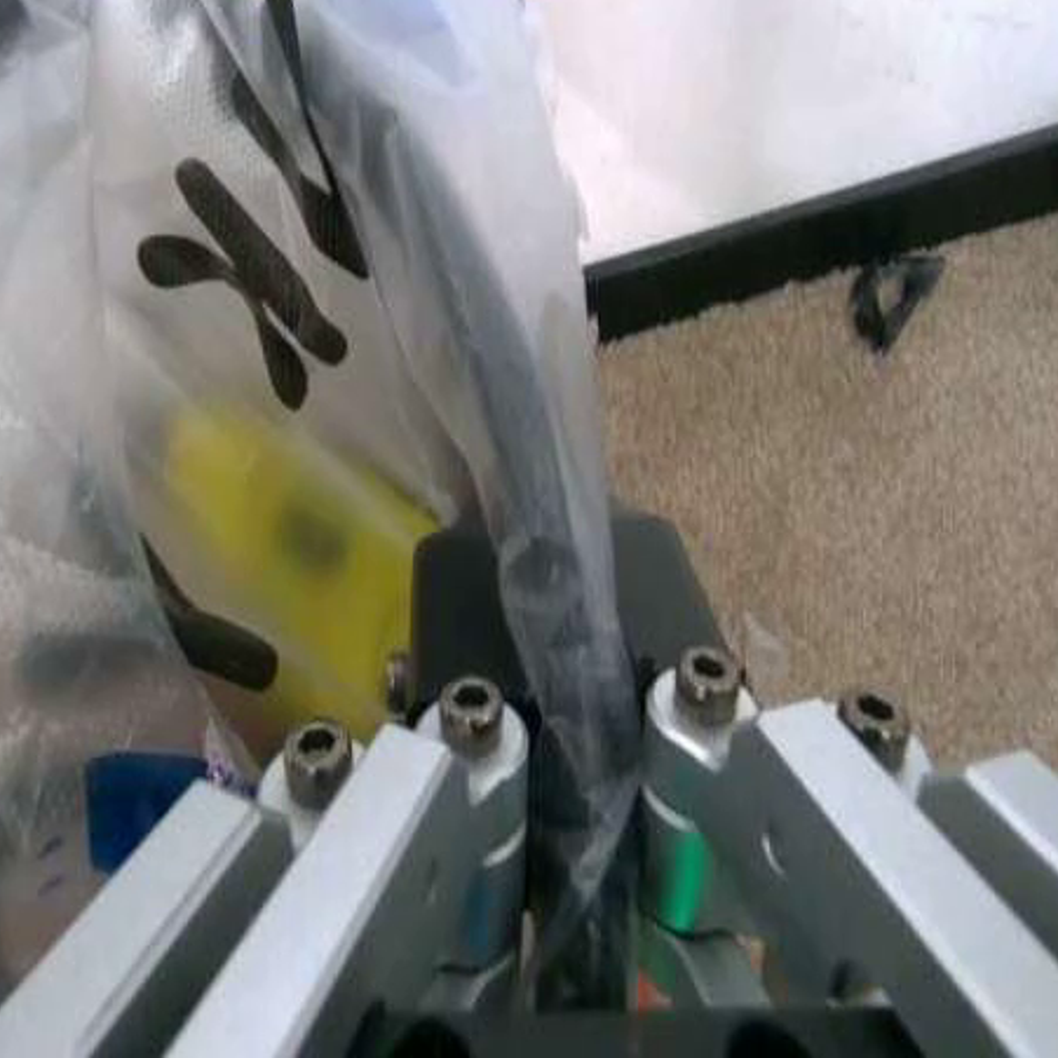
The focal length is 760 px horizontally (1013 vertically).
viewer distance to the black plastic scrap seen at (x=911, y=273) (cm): 50.6
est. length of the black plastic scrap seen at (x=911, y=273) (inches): 2.5
